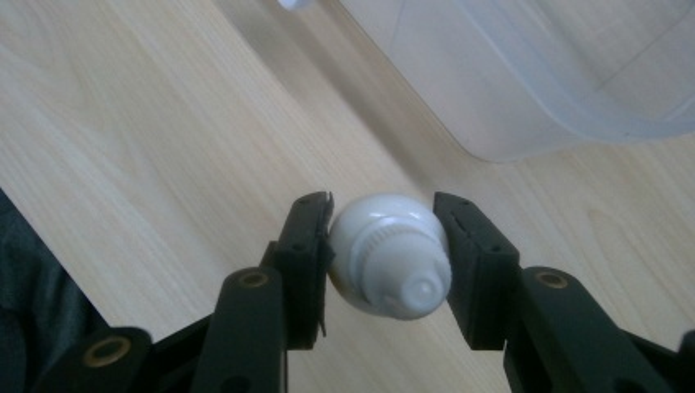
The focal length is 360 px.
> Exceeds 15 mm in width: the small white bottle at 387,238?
yes
